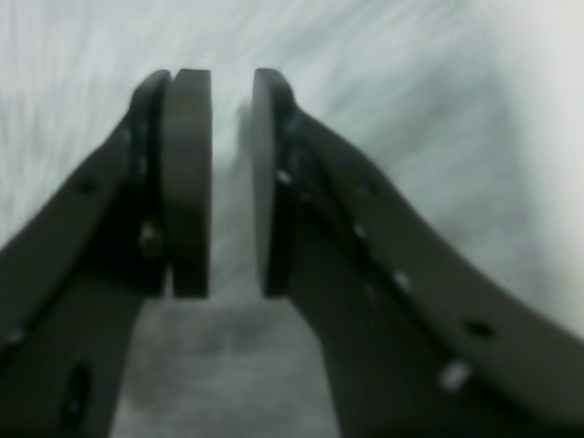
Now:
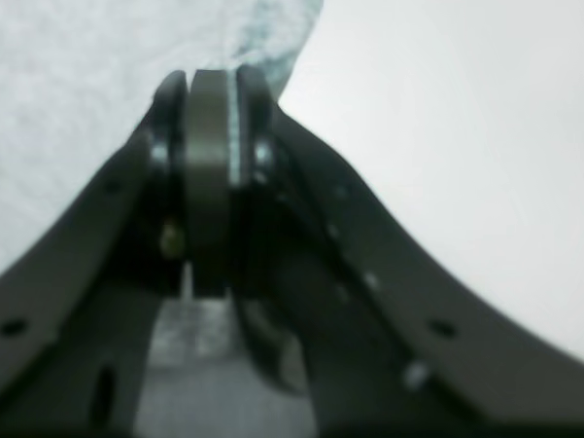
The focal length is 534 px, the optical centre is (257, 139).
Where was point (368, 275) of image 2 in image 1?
on the gripper
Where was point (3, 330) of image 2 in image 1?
on the gripper
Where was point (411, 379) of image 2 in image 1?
on the gripper
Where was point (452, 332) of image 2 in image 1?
on the gripper
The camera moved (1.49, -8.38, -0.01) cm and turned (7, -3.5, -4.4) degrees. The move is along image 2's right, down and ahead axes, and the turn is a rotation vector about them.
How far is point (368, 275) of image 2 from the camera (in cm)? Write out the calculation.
In image 1: it moves with the camera, so can't triangulate
Depth ≈ 6.4 cm
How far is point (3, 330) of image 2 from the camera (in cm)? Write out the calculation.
In image 1: it moves with the camera, so can't triangulate
Depth ≈ 5.7 cm
